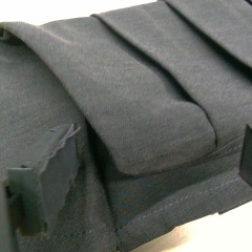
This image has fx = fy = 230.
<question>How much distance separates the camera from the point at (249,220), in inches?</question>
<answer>5.1 in.</answer>
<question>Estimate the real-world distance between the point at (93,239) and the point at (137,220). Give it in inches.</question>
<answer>0.8 in.</answer>
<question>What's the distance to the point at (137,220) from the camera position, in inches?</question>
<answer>3.9 in.</answer>
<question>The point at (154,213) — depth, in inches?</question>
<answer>3.9 in.</answer>
